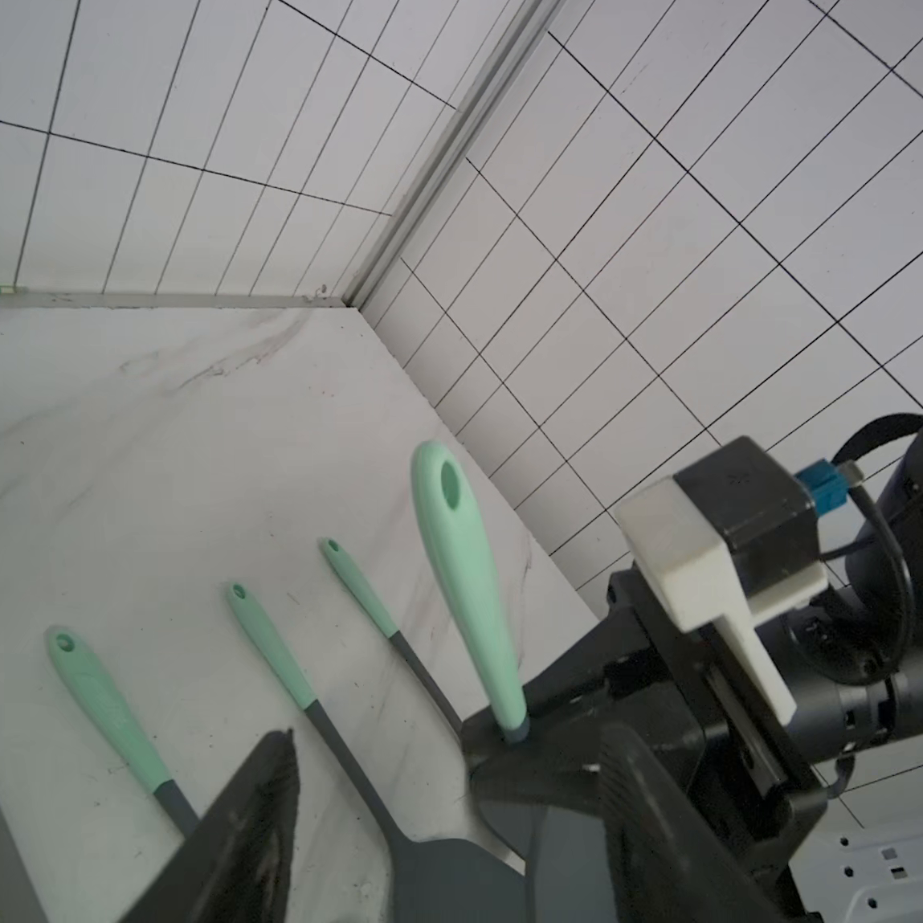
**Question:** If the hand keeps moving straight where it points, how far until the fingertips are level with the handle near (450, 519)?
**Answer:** 4.6 cm

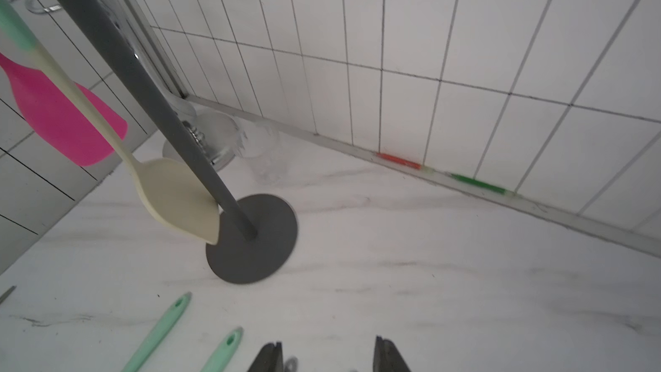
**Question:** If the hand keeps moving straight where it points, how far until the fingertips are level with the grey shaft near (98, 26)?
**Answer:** 14.8 cm

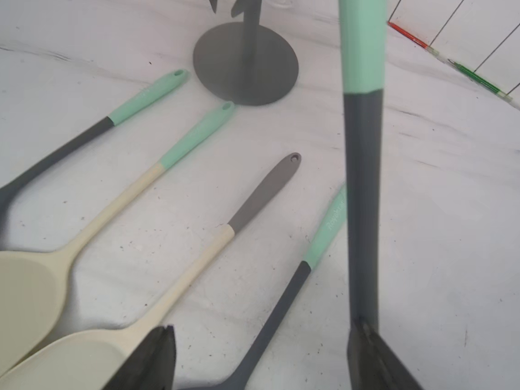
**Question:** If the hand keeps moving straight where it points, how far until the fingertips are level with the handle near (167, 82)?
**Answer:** 30.6 cm

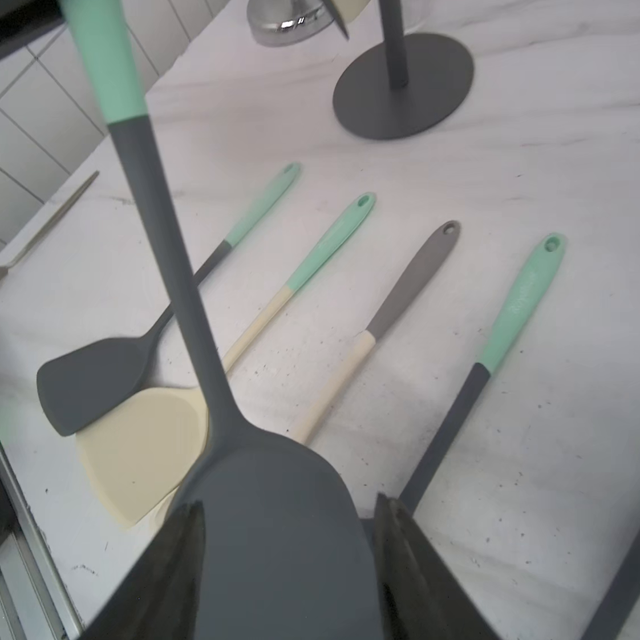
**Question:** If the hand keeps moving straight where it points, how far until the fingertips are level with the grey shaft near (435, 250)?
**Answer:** 23.4 cm

